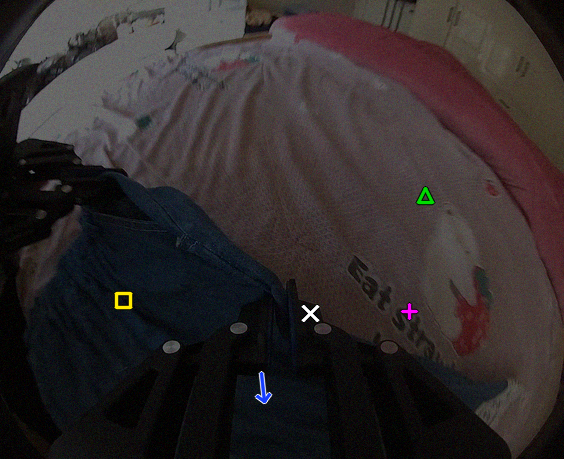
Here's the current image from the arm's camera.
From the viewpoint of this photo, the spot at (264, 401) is 4.3 inches away.
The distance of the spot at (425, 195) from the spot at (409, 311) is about 5.5 inches.
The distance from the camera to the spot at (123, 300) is 5.3 inches.
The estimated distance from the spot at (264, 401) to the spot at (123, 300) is 5.1 inches.
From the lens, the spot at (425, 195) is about 8.2 inches away.
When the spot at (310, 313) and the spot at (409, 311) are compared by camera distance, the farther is the spot at (409, 311).
